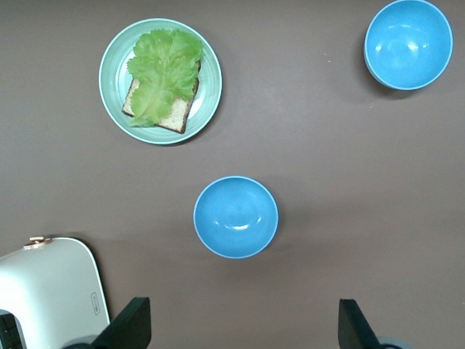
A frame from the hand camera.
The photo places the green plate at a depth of 21 inches.
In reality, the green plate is 8 inches wide.
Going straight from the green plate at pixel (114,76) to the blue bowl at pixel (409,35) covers 19 inches.
